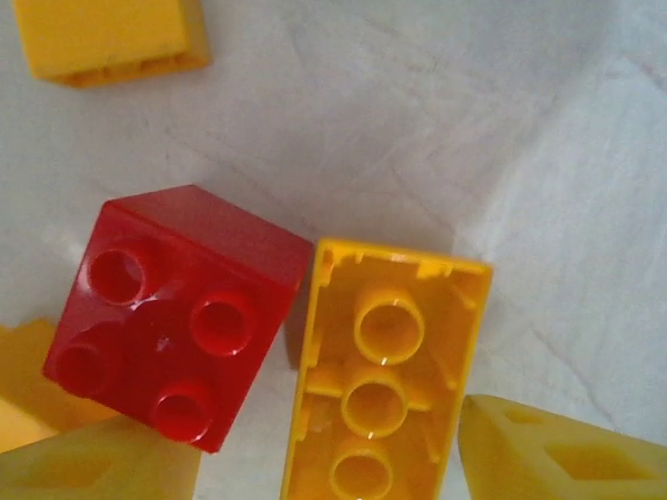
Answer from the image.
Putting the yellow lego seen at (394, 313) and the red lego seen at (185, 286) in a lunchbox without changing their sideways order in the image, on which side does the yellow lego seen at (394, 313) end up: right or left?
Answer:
Right
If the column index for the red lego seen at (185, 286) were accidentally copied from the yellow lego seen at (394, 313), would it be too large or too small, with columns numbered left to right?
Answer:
Too large
